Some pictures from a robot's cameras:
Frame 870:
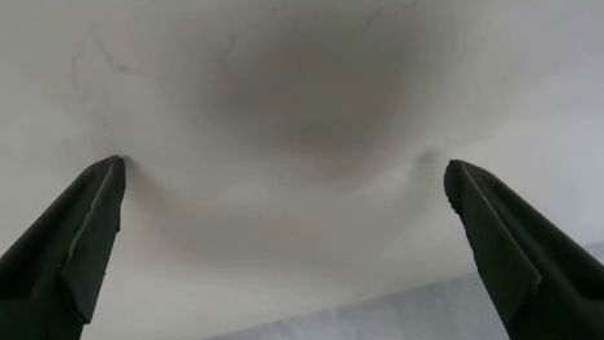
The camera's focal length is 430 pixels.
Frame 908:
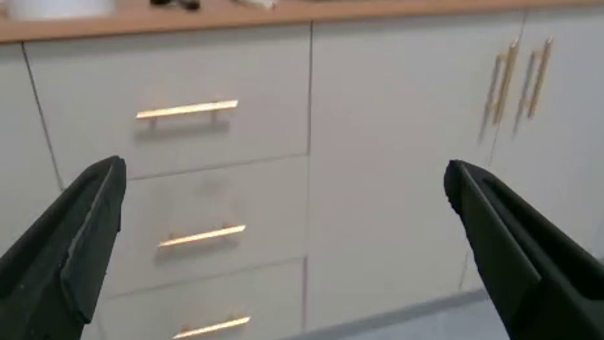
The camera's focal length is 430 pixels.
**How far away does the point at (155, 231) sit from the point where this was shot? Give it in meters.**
0.748m

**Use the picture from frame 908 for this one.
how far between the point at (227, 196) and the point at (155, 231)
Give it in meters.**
0.145m

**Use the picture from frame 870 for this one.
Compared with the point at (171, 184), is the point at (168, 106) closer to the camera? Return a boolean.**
true

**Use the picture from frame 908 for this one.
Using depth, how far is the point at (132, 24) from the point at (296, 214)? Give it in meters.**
0.467m

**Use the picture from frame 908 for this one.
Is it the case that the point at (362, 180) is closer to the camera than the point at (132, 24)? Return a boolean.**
false

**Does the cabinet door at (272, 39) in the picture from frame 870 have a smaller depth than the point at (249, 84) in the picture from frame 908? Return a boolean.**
true

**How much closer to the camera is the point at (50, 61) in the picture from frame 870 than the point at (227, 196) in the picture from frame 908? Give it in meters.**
0.668m

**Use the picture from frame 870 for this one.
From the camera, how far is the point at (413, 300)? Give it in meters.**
0.681m

